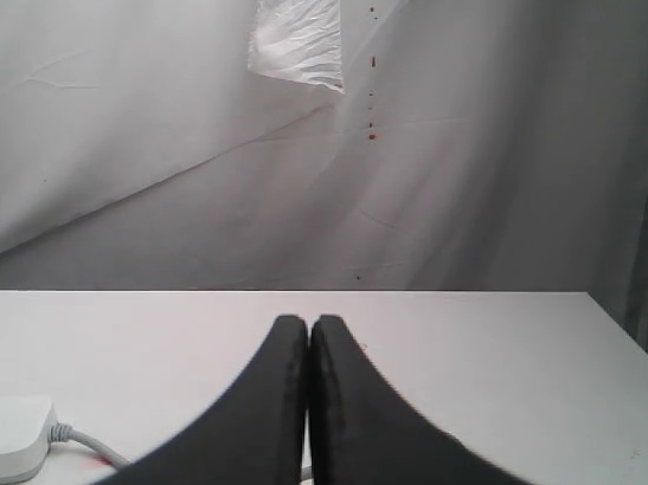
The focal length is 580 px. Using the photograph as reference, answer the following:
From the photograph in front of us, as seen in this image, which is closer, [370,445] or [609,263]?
[370,445]

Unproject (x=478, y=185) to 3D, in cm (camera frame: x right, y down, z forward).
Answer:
(24.9, -9.3, 95.7)

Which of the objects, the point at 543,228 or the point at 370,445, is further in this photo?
the point at 543,228

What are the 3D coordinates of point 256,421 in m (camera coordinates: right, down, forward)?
(-0.009, 0.023, 0.076)

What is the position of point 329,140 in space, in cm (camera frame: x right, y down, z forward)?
(0.9, -16.2, 91.7)

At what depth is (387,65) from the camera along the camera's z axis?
0.882m

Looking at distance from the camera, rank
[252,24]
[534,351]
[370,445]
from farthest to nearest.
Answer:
[252,24] > [534,351] > [370,445]

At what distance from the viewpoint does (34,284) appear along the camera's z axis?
98.6 cm

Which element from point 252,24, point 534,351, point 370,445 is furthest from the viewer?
point 252,24

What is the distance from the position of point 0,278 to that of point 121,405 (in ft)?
2.009

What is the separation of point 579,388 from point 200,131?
63.3 cm

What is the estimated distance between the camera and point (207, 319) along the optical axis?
2.102 feet

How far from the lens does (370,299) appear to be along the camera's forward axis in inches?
27.30

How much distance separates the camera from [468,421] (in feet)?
1.620

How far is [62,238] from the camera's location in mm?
956

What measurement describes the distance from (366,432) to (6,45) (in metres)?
0.951

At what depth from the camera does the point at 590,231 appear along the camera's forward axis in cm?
99.6

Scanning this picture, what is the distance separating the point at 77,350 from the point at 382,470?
579 mm

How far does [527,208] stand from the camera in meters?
0.975

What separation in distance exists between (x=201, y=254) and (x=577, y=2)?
695 millimetres

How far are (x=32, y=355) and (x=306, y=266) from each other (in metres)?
0.500

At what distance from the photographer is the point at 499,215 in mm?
977
